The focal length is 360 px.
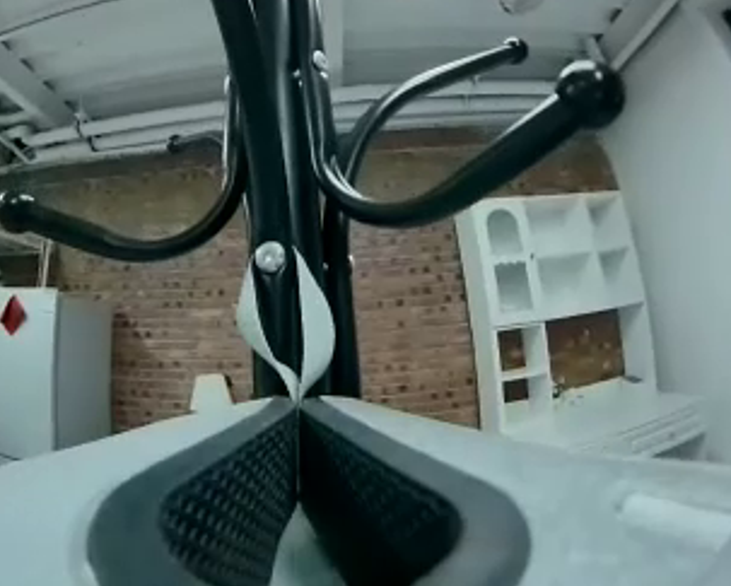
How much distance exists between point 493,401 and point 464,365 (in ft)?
0.919

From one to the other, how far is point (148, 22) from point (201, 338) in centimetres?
179.6

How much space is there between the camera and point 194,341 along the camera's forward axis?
1.966 meters

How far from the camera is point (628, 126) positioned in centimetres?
208.1

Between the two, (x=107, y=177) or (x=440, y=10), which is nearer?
(x=440, y=10)

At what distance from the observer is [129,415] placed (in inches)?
74.28

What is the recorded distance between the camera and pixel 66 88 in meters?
1.627

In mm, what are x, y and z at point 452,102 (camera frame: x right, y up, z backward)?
(542, 1087, -1955)

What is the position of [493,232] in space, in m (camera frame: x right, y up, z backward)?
(0.687, 0.305, -1.929)

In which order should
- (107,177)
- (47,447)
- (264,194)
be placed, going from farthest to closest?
1. (107,177)
2. (47,447)
3. (264,194)

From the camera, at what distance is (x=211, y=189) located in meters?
2.059

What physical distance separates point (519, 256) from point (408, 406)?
985 mm

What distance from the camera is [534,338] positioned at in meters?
1.944

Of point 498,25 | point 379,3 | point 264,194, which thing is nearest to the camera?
point 264,194

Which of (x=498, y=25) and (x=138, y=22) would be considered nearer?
(x=138, y=22)

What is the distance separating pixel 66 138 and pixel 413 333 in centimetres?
241.3

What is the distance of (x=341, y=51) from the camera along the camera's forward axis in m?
1.656

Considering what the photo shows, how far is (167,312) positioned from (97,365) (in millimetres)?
505

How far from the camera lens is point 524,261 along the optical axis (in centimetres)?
186.5

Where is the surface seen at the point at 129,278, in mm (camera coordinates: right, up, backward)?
(-1437, 44, -1955)

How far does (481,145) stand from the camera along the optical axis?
226.9cm

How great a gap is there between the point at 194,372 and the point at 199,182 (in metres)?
1.174

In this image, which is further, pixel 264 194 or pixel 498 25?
pixel 498 25
